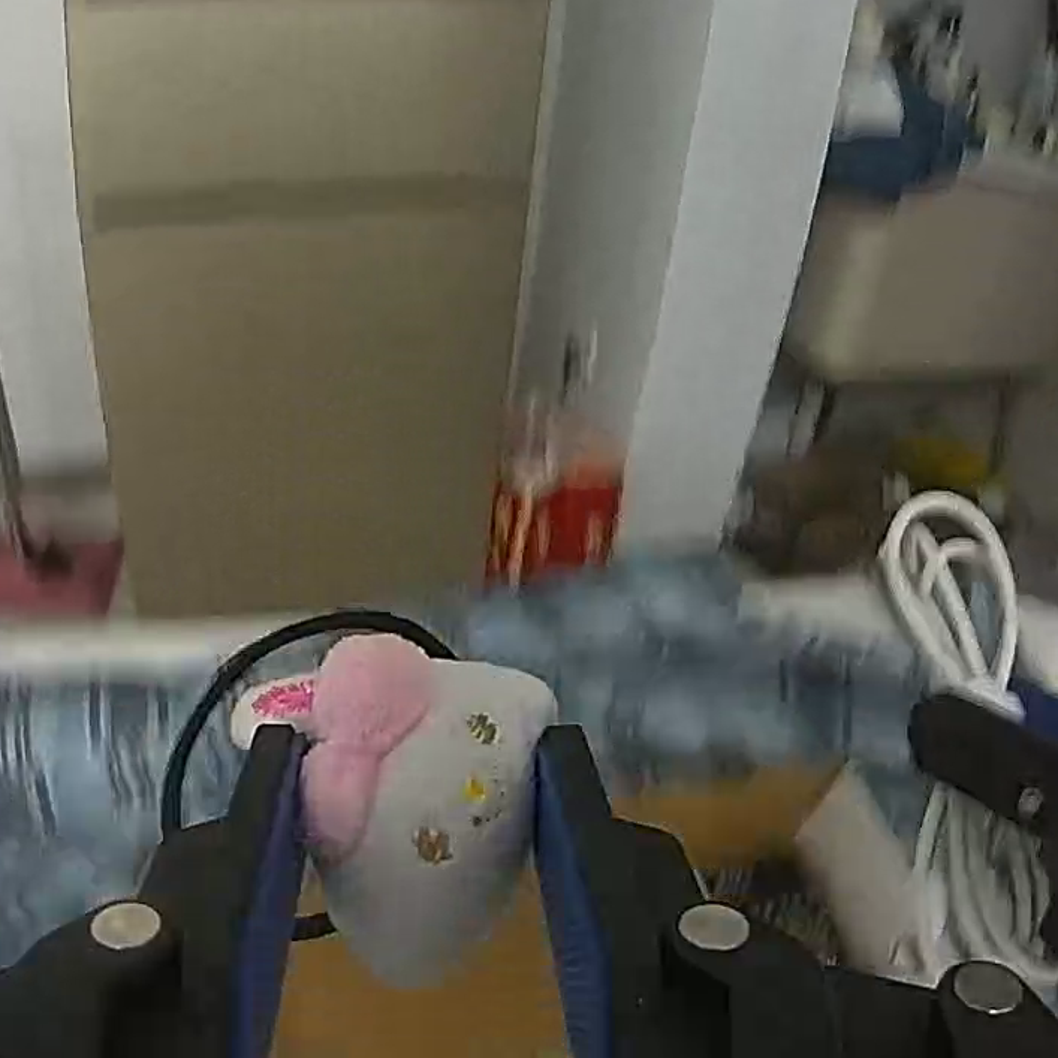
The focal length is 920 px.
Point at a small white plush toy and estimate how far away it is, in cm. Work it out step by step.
Location: (424, 750)
Edges: (351, 637), (501, 914)
Span in the image = sqrt((501 - 351)^2 + (914 - 637)^2) = 315 px
True span: about 4.1 cm
Distance = focal length * true span / span in the image = 920 * 4.1 / 315 = 12.0 cm
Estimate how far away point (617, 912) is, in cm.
8.1
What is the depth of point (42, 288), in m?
1.431
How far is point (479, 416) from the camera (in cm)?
121.2
